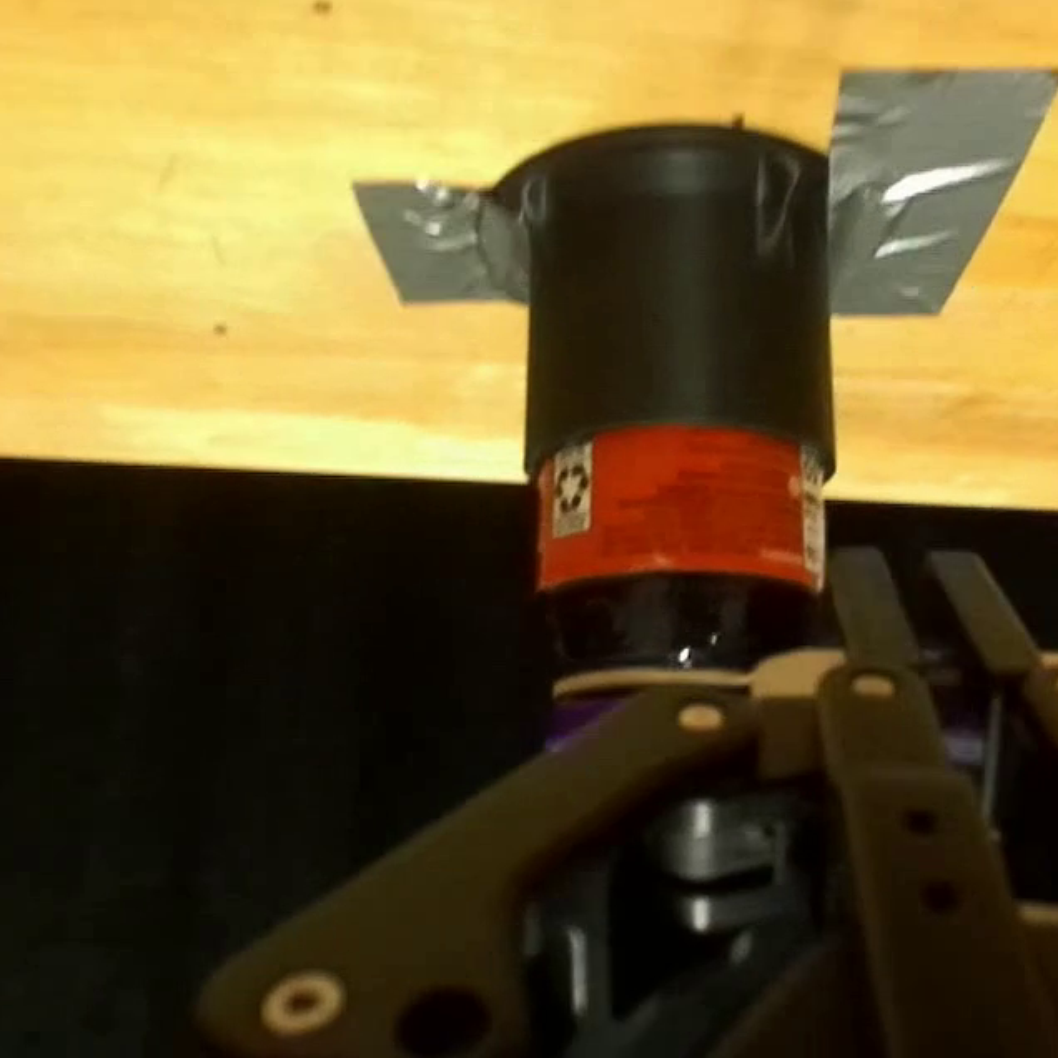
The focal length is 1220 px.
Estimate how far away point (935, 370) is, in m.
0.428
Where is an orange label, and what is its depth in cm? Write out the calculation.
Location: (667, 498)
Opposite edges: (539, 508), (822, 506)
Size in pixels = √((822 − 539)² + (508 − 506)²) = 283 px
Actual size ≈ 6.7 cm
Distance from the camera = focal length × actual size / size in pixels = 1220 × 6.7 / 283 = 28.9 cm
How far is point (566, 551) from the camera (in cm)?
28.0
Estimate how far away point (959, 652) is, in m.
0.150
